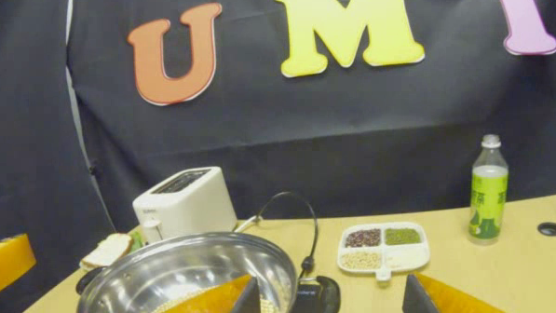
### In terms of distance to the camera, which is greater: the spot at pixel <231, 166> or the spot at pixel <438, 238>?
the spot at pixel <231, 166>

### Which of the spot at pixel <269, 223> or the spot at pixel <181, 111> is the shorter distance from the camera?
The spot at pixel <269, 223>, it seems.

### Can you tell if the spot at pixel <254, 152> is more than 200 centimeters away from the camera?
no

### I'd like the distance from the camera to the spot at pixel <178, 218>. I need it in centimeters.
Its depth is about 50 centimeters.

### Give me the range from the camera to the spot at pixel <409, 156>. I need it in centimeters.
About 70 centimeters.

